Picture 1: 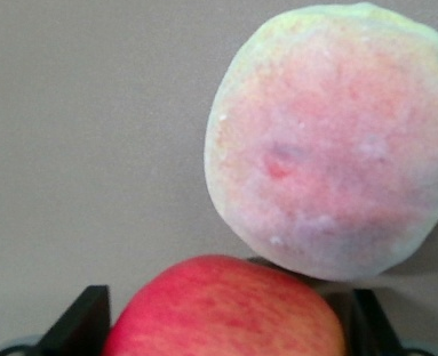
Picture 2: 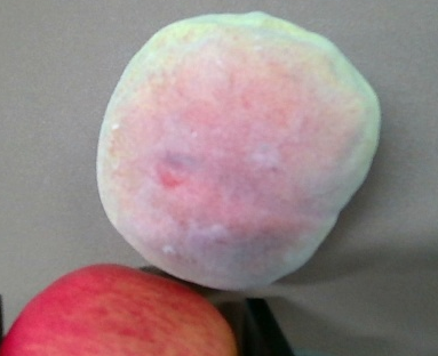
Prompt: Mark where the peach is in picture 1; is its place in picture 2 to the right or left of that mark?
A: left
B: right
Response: A

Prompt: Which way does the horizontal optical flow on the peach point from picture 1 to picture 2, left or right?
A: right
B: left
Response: B

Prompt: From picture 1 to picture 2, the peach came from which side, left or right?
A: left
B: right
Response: B

